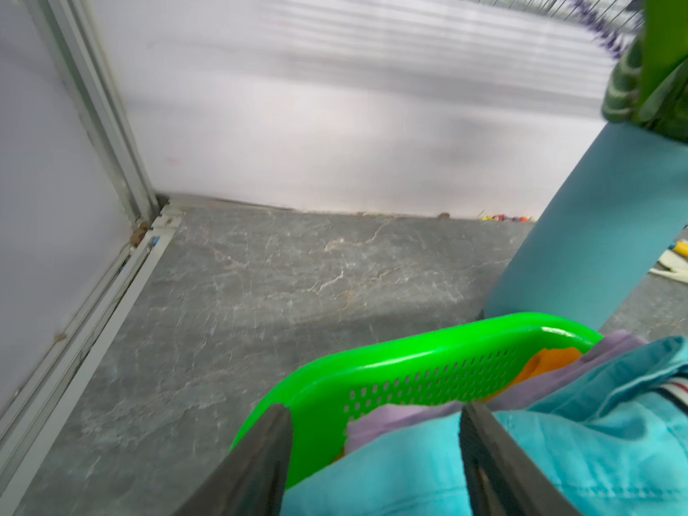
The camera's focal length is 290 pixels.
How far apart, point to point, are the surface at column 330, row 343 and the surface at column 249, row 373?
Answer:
Roughly 7.7 centimetres in a straight line.
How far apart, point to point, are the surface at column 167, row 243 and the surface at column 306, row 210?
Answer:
Roughly 18.6 centimetres in a straight line.
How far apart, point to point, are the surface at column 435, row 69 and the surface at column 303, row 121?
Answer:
Roughly 18.8 centimetres in a straight line.
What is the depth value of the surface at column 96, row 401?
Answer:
Roughly 24.6 centimetres.
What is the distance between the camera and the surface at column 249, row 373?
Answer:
Around 26.6 centimetres.
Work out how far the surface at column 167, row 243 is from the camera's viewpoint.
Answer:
Approximately 38.0 centimetres.
